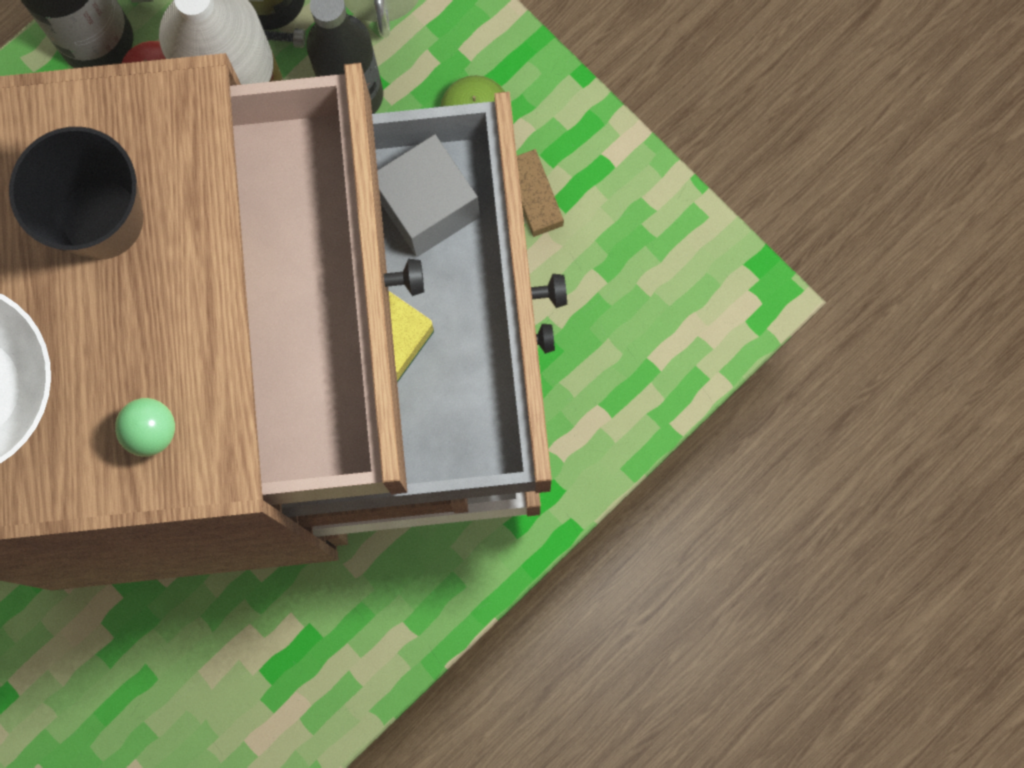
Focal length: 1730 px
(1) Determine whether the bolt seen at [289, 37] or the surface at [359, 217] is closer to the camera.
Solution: Pretty sure it's the surface at [359, 217].
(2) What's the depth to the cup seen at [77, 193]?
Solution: Estimated at 1.2 metres.
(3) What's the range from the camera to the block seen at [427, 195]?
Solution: I'd estimate 1.4 metres.
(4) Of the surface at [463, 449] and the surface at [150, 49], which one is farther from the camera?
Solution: The surface at [150, 49] is further away.
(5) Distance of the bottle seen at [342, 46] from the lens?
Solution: I'd say 1.6 metres.
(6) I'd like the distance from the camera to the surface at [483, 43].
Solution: That's 1.7 metres.
